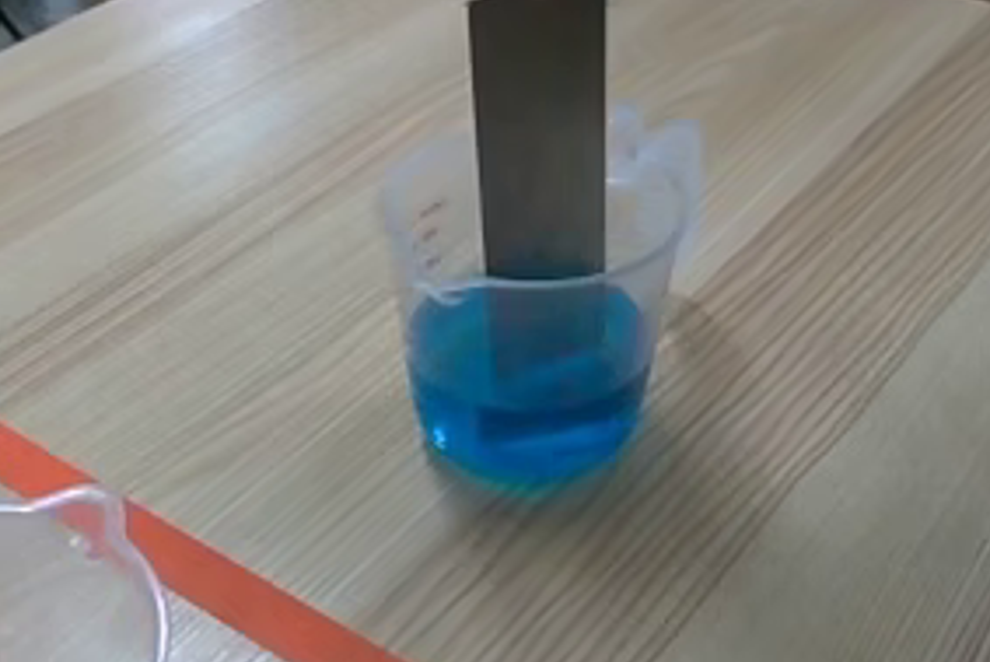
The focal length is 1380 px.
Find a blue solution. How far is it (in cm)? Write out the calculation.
Location: (529, 383)
Edge pixels: (415, 393), (645, 380)
Apparent size = √((645 - 415)² + (393 - 380)²) = 230 px
Real size ≈ 7.1 cm
Depth = focal length × real size / apparent size = 1380 × 7.1 / 230 = 42.6 cm
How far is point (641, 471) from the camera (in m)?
0.446
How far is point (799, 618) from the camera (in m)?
0.396
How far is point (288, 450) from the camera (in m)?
0.461
